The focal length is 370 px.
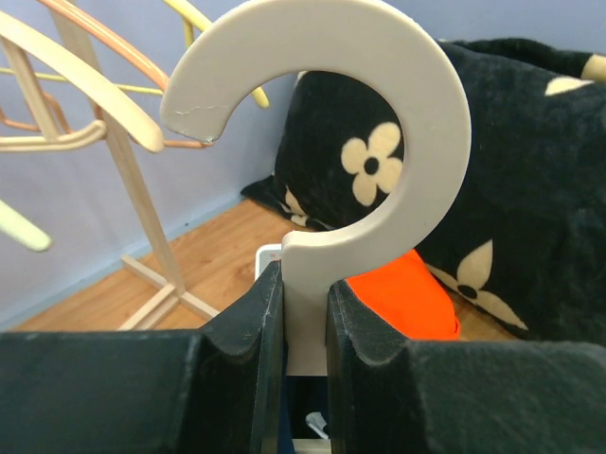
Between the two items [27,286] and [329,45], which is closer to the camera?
[329,45]

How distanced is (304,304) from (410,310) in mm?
266

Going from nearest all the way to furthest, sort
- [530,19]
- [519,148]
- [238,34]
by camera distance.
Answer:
[238,34], [519,148], [530,19]

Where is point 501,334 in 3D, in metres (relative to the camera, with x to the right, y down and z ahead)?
(0.284, 0.153, 0.540)

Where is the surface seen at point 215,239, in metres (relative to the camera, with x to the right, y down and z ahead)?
(-0.173, 0.017, 0.685)

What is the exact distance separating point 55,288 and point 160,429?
0.70 metres

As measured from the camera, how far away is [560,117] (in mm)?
398

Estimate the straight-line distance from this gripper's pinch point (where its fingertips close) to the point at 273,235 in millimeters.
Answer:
549

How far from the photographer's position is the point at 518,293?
1.472 feet

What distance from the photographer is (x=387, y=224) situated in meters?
0.10

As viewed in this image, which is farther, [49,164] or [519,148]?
[49,164]

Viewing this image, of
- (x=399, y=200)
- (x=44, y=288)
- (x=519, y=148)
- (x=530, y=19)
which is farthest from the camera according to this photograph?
(x=44, y=288)

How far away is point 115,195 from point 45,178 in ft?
0.34

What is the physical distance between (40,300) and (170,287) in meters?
0.23

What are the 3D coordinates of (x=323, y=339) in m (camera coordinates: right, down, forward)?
(0.005, 0.038, 0.129)

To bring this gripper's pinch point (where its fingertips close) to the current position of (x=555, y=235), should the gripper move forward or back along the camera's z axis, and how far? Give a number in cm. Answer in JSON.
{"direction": "forward", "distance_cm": 24.4}

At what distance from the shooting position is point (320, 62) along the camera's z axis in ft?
0.26

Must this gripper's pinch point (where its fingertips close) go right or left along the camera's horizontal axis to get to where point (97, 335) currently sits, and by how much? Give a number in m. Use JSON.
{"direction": "left", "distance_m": 0.019}

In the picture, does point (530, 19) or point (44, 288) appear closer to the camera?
point (530, 19)

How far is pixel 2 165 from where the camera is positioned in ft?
1.54

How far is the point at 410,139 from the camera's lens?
9.0 cm

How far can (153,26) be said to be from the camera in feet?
1.69

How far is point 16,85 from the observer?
44.1 centimetres

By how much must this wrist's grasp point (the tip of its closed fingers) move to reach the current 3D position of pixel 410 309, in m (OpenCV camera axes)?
(0.100, 0.059, 0.212)

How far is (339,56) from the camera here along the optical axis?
3.10 inches

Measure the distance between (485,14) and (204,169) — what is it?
538mm

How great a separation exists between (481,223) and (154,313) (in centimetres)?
46.4
